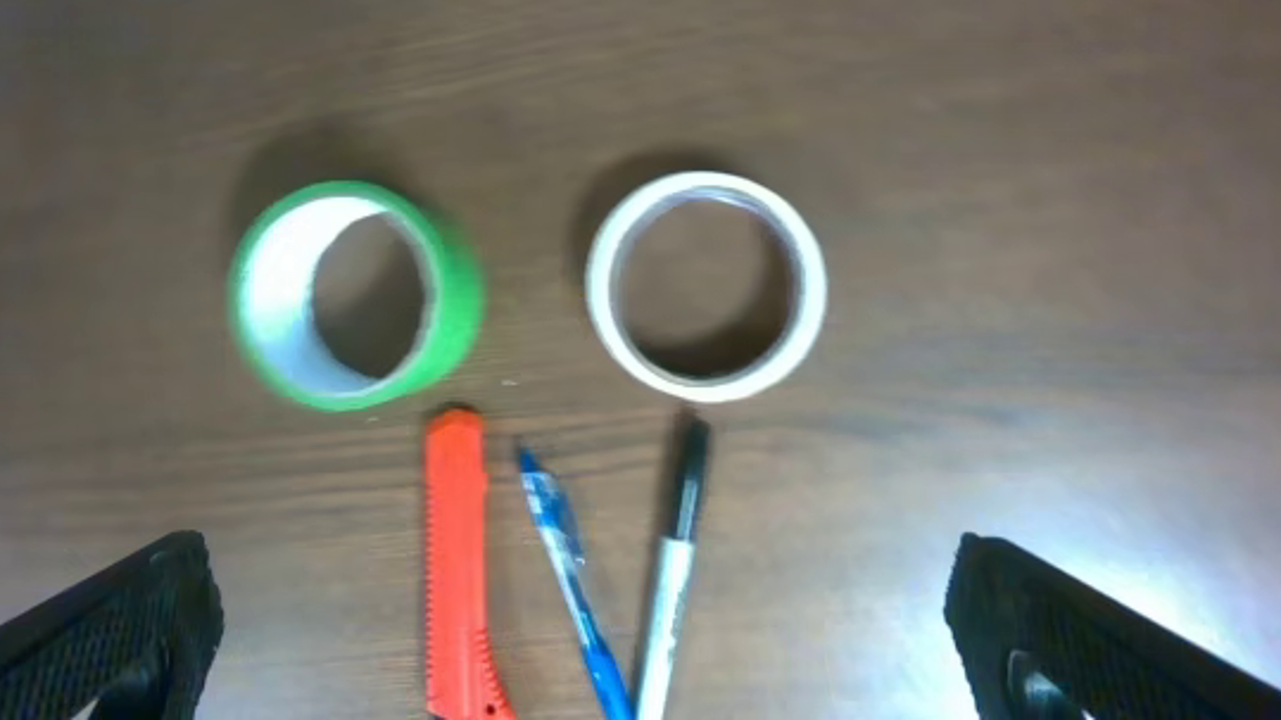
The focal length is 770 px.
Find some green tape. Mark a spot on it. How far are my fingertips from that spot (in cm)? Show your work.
Where the fingertips would meet: at (588, 573), depth ≈ 9.5 cm
Green tape: at (288, 241), depth ≈ 32.2 cm
Forward = object depth - fingertip depth = 32.2 - 9.5 = 22.7 cm
Right of the fingertips ≈ -12.5 cm
Down from the fingertips ≈ -5.5 cm
Straight-line distance = √(forward² + right² + down²) = √(22.7² + (-12.5)² + (-5.5)²) = 26.5 cm
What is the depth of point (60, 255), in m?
0.371
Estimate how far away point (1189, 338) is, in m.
0.308
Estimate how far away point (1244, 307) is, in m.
0.306
